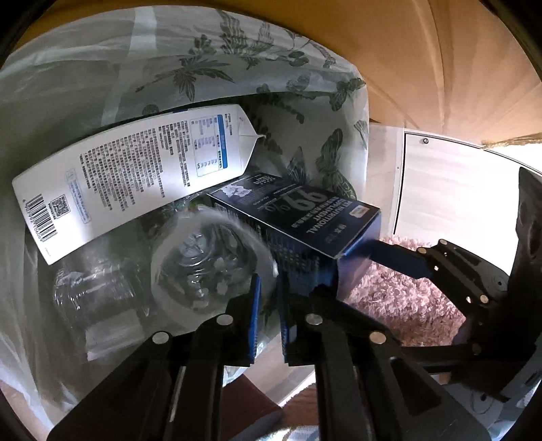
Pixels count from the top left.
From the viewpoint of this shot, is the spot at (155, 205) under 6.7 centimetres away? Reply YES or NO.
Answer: NO
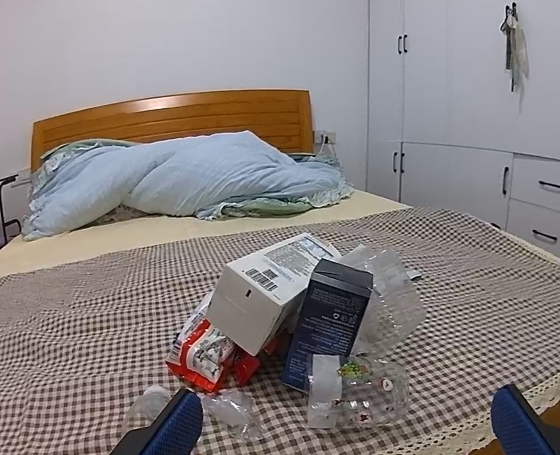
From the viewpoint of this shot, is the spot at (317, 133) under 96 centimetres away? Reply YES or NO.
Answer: NO
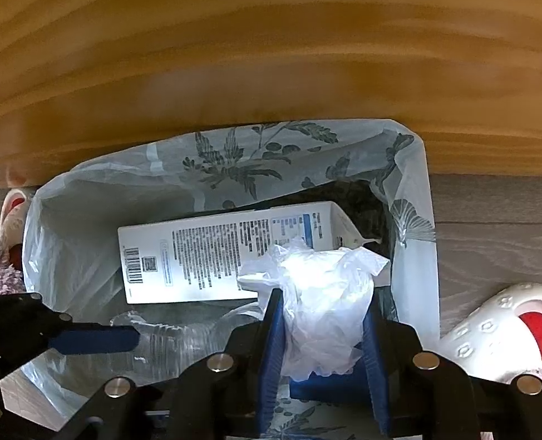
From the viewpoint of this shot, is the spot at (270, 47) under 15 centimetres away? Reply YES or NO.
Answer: YES
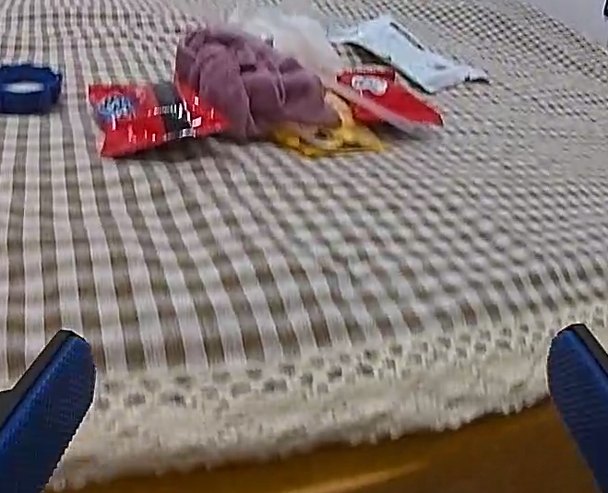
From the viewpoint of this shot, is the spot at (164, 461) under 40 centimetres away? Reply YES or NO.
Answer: YES
